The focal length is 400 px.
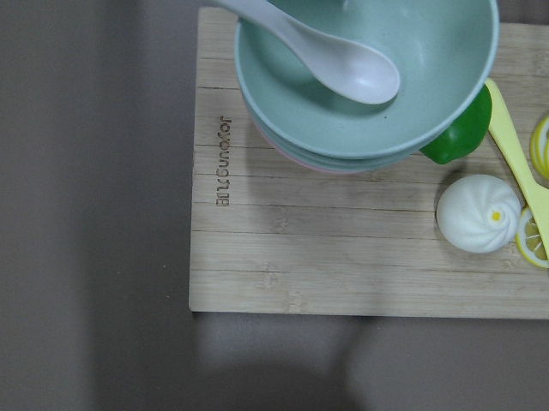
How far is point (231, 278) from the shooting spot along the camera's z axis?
0.318 meters

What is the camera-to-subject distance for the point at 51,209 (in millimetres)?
322

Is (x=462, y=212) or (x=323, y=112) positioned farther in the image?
(x=462, y=212)

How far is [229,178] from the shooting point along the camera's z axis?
12.44 inches

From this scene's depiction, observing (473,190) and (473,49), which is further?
(473,190)

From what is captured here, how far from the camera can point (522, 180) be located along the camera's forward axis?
0.315 metres

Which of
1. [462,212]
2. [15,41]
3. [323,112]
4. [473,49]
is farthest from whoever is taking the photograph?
[15,41]

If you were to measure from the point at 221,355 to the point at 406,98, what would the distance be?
244 millimetres

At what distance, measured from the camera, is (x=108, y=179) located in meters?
0.323

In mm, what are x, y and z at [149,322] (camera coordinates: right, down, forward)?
(-104, 98, 327)

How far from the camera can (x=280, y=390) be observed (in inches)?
13.01

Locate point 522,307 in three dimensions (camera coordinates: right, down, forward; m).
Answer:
(0.204, 0.086, 0.326)

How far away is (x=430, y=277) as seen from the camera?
323 mm

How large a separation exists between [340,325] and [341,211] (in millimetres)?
96

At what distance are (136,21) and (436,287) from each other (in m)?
0.325

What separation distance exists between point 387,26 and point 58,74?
255mm

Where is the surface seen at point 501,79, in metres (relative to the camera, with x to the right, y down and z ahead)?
(0.184, -0.102, 0.322)

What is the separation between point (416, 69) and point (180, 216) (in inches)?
8.10

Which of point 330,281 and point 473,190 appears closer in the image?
point 473,190

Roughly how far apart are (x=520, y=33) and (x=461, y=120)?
11.8cm

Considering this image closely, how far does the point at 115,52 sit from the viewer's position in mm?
320

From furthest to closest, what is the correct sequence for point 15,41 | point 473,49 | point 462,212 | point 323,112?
point 15,41, point 462,212, point 323,112, point 473,49

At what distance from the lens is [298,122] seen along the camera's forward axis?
0.249 meters
